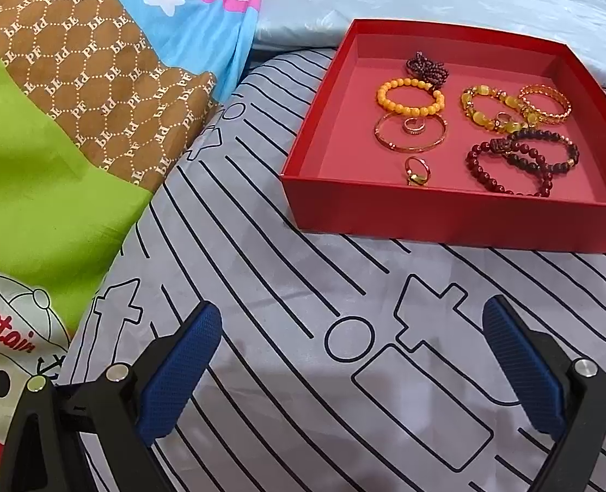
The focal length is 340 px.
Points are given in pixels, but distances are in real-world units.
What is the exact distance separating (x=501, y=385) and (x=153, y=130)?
33.8 cm

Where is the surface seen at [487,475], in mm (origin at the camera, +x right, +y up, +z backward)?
(83, -117, -117)

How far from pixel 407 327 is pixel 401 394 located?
0.119 feet

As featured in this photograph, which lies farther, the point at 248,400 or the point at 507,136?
the point at 507,136

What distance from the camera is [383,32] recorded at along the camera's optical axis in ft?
0.96

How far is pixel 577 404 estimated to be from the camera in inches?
1.93

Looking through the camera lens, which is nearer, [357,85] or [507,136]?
[507,136]

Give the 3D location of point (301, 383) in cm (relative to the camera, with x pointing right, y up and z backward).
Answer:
(-0.2, -7.1, -16.3)

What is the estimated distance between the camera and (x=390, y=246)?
19.5cm

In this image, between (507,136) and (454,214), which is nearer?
(454,214)

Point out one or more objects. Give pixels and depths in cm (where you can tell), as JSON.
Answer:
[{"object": "yellow bead bracelet", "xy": [491, 109]}, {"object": "red tray", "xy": [464, 226], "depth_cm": 16.9}, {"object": "thin gold bangle", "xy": [410, 134]}, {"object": "gold chain bracelet", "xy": [545, 105]}, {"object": "orange bead bracelet", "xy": [410, 97]}, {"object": "gold ring", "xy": [417, 172]}]

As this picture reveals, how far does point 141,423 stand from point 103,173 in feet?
0.90

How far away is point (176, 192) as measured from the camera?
252mm

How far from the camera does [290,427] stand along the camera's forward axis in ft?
0.50

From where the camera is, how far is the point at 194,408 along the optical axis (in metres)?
0.16

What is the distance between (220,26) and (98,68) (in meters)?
0.17

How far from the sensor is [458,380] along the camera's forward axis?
0.15 metres

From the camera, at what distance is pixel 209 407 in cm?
16.2
